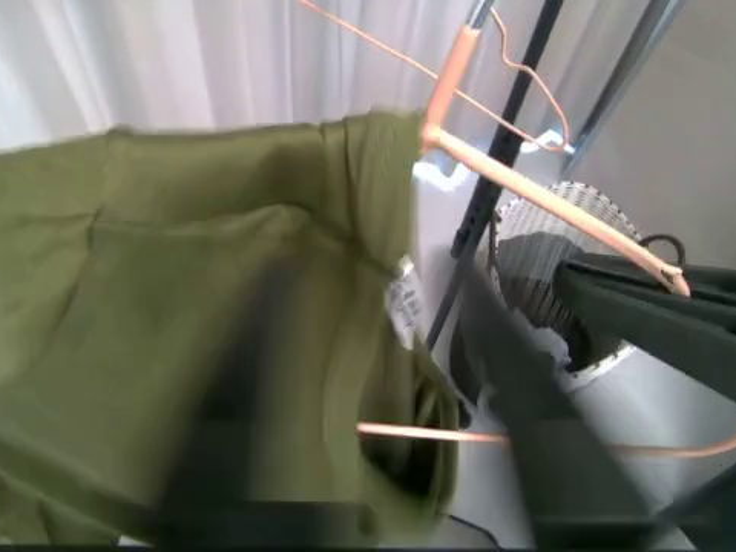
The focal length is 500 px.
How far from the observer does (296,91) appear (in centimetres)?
128.9

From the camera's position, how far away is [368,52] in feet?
4.270

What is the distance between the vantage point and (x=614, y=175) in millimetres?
1721

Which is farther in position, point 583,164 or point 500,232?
point 583,164

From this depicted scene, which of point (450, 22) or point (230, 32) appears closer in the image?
point (230, 32)

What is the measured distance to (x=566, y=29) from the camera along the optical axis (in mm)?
1581

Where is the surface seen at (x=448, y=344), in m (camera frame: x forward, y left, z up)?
(1.348, -0.213, -0.183)

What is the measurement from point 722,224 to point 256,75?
4.434ft

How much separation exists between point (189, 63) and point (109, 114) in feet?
0.712

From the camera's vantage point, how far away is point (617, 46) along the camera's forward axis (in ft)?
5.808

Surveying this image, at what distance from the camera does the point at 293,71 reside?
4.077 ft

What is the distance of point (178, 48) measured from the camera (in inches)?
42.24

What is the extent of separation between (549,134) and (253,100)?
1.200 m

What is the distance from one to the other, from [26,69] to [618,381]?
5.222ft

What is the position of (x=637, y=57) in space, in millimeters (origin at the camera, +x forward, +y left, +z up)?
(1582, -820, 669)

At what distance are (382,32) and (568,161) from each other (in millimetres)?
933

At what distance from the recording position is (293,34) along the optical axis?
1169 millimetres

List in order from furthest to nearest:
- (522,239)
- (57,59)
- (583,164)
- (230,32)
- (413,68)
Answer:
(583,164) > (413,68) > (522,239) > (230,32) > (57,59)

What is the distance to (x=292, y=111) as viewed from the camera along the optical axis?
4.351 ft

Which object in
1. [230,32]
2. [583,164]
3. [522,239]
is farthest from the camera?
[583,164]

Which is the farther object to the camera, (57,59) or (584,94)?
(584,94)

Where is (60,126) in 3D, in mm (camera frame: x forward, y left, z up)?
(1072, 698, 341)

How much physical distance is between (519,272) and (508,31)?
710mm
